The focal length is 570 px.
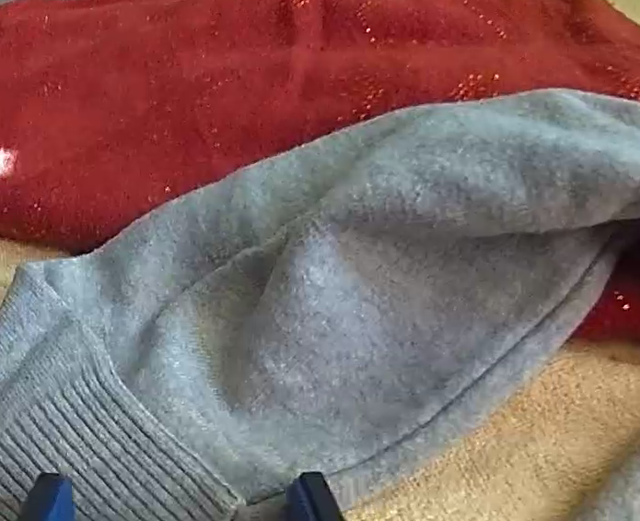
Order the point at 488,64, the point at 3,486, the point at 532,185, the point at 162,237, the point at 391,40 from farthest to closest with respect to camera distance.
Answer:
1. the point at 391,40
2. the point at 488,64
3. the point at 162,237
4. the point at 532,185
5. the point at 3,486

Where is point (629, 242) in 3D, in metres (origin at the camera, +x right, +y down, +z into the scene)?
(0.095, -0.009, 0.154)

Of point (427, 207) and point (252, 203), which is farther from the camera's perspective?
point (252, 203)

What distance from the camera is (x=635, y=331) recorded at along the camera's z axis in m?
0.151

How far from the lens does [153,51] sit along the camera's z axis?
0.248 metres

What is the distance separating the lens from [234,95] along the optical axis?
0.215 m

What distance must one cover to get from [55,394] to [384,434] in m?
0.081

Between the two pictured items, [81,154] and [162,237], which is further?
[81,154]

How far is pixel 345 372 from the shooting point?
5.45 inches

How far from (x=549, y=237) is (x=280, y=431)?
0.090m

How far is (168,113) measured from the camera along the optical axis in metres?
0.214

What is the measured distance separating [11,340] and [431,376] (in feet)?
0.363

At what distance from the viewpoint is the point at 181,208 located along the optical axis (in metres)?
0.176

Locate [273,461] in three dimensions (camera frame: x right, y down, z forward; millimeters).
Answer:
(-10, 45, 123)

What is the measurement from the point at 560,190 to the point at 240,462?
4.01 inches

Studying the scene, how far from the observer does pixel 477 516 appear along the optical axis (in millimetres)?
123

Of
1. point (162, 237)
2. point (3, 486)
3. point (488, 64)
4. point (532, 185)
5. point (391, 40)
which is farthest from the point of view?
point (391, 40)

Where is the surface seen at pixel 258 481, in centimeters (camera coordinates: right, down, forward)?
(-1.3, 4.9, 11.8)

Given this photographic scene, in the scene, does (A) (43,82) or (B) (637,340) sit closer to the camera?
(B) (637,340)

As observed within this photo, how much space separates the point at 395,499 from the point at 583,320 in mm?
75

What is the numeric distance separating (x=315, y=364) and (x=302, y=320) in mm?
12

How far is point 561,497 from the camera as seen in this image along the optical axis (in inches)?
4.92

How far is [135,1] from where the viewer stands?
29.8 cm
